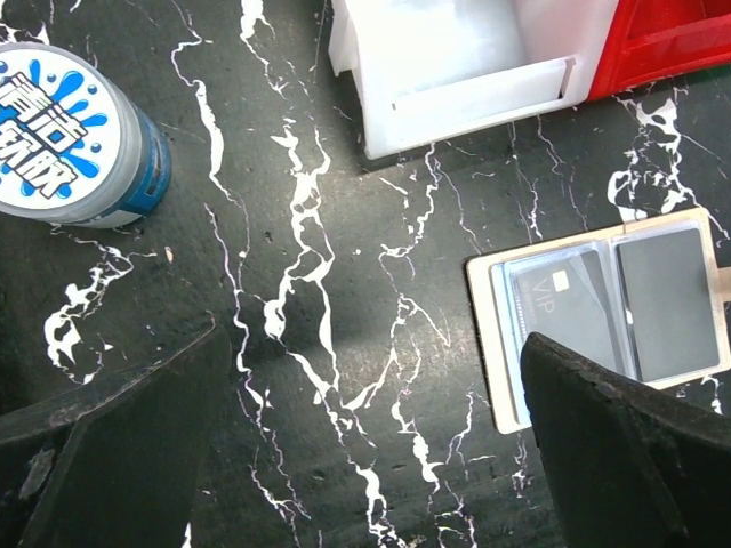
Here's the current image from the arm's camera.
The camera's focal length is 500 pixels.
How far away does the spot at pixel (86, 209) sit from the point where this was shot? 19.2 centimetres
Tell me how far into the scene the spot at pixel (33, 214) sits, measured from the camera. 18.5 centimetres
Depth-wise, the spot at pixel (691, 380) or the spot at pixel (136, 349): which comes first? the spot at pixel (136, 349)
